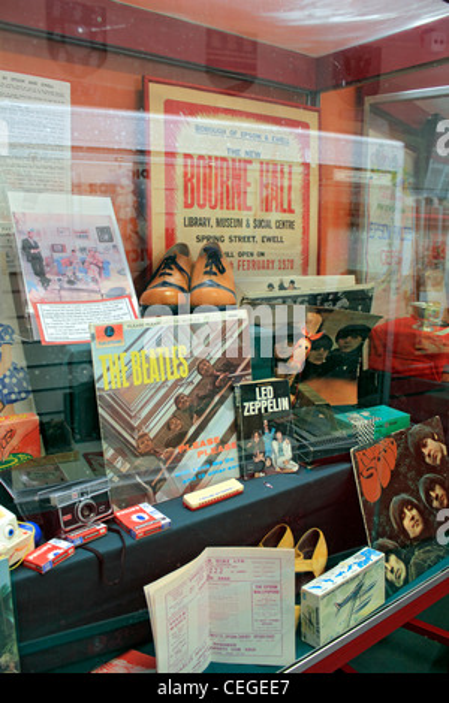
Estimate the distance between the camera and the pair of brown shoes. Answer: The pair of brown shoes sits about 1.69 m away.
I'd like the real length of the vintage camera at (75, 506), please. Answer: Roughly 0.11 m.
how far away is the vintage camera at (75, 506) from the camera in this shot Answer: The vintage camera at (75, 506) sits about 1.27 m away.
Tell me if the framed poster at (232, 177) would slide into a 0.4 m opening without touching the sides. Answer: nope
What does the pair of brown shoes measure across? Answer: Close to 0.19 m.
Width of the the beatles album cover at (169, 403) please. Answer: 0.35 m
